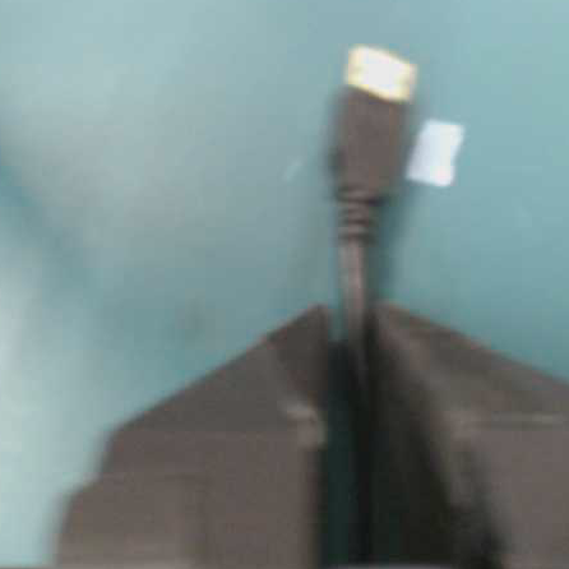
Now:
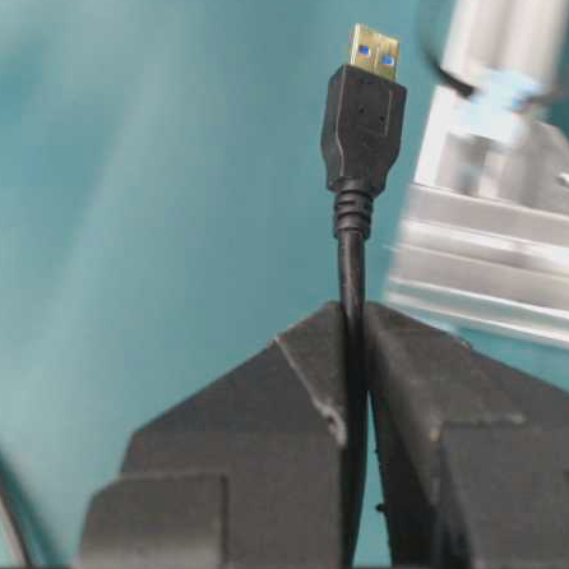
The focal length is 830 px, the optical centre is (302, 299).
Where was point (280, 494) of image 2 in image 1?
on the gripper
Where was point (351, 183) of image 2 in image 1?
moved
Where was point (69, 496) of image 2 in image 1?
out of view
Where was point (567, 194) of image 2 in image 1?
out of view
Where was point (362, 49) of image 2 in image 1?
moved
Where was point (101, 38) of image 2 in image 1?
out of view
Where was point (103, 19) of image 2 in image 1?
out of view
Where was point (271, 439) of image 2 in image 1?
on the gripper
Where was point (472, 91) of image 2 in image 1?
out of view
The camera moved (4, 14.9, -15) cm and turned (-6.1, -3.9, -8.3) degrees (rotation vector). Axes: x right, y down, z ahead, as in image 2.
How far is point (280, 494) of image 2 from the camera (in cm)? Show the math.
In image 1: it moves with the camera, so can't triangulate
Depth by eye ≈ 7.1 cm
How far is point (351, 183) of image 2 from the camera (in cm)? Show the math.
In image 1: it moved, so can't triangulate
Depth by eye ≈ 16.1 cm
